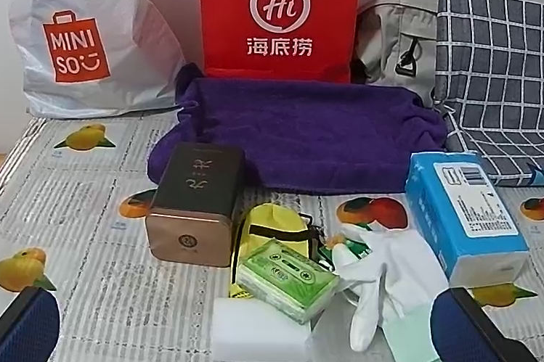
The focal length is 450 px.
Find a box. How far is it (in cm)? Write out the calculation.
Pixel: (194, 201)
Edges: (154, 197), (235, 210)
Apparent size = √((235 − 154)² + (210 − 197)²) = 82 px
Actual size ≈ 7.9 cm
Depth = focal length × actual size / apparent size = 450 × 7.9 / 82 = 43.4 cm
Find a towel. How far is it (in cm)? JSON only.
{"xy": [305, 136], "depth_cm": 60.9}
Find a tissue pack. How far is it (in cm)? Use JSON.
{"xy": [465, 215], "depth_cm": 40.5}
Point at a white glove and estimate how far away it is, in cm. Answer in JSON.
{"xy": [374, 299], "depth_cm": 35.9}
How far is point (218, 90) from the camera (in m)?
0.665
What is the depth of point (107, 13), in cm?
52.4
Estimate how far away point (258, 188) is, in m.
0.525
